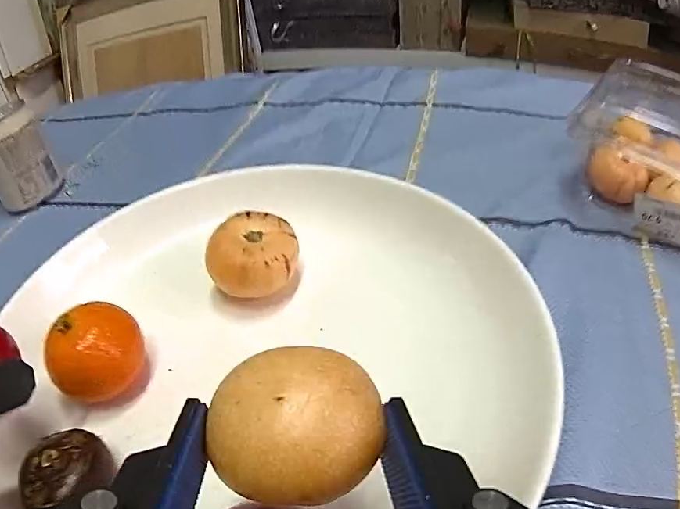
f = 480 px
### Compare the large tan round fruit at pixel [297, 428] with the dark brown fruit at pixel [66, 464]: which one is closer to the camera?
I'd say the large tan round fruit.

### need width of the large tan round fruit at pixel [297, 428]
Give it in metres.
Around 0.042m, I'd say.

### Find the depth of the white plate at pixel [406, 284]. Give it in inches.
About 8.8in.

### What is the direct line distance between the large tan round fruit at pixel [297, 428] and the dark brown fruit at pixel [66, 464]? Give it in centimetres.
Around 10.6cm, point to point.

